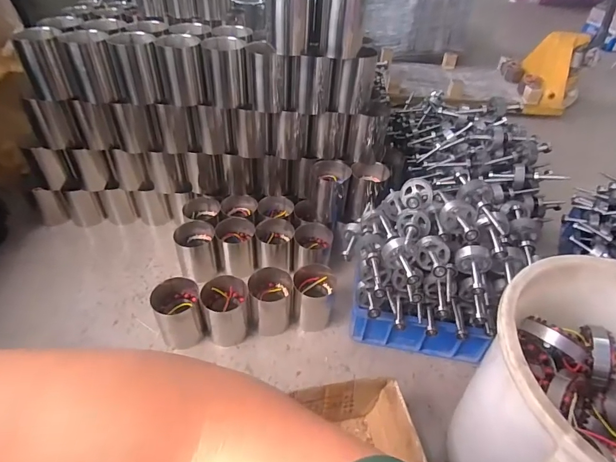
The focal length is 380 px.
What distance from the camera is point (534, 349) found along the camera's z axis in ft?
2.385

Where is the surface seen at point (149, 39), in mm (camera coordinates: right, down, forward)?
(-433, -522, 1016)

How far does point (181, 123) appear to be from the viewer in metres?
1.132

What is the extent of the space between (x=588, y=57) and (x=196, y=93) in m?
2.281

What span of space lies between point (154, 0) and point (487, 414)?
4.486 feet

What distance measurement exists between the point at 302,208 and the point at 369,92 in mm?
431

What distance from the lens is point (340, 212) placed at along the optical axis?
4.014 ft

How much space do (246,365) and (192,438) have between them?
0.825m

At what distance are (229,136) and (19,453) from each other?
3.438 ft

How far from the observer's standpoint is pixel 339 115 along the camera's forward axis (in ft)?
3.686

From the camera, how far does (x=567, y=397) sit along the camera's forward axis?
647 millimetres

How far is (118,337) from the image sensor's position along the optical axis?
103.0 cm

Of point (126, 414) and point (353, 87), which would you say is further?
point (353, 87)

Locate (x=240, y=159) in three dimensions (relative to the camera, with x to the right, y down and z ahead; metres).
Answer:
(-0.217, -0.230, 1.203)

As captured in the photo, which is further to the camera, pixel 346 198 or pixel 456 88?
pixel 456 88

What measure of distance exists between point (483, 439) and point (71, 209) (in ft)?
4.493

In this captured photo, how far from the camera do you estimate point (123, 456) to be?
0.207m

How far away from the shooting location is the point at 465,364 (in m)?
1.023

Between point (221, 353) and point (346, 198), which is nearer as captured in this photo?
point (221, 353)

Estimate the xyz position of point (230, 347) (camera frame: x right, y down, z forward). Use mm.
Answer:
(-214, 319, 1047)

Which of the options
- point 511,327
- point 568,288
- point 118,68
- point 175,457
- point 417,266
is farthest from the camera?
point 118,68

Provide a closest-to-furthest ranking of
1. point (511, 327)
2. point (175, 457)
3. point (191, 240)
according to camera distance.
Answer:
point (175, 457)
point (511, 327)
point (191, 240)

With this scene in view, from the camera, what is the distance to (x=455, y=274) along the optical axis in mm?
885
